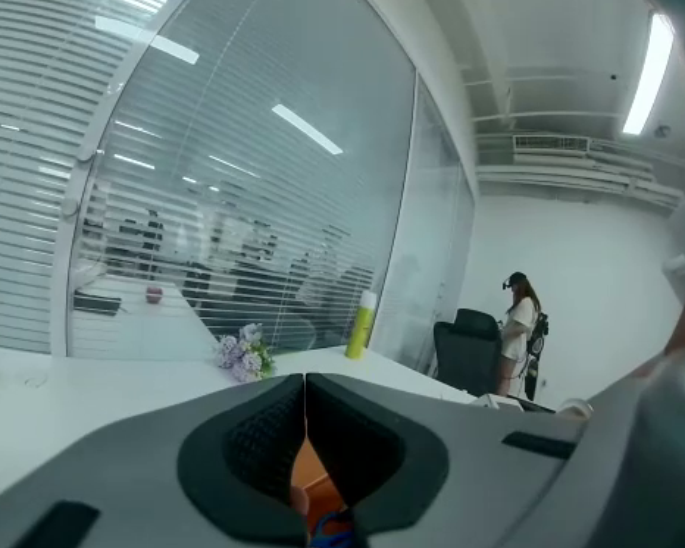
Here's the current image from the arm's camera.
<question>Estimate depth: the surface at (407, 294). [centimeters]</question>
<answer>Approximately 137.3 cm</answer>
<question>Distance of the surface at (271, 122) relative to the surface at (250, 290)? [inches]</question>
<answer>Approximately 17.8 in</answer>
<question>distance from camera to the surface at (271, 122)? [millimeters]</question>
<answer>Approximately 489 mm</answer>
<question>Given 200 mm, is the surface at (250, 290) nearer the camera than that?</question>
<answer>No</answer>
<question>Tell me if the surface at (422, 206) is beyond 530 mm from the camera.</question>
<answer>Yes</answer>
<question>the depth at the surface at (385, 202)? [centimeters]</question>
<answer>Approximately 97.1 cm</answer>
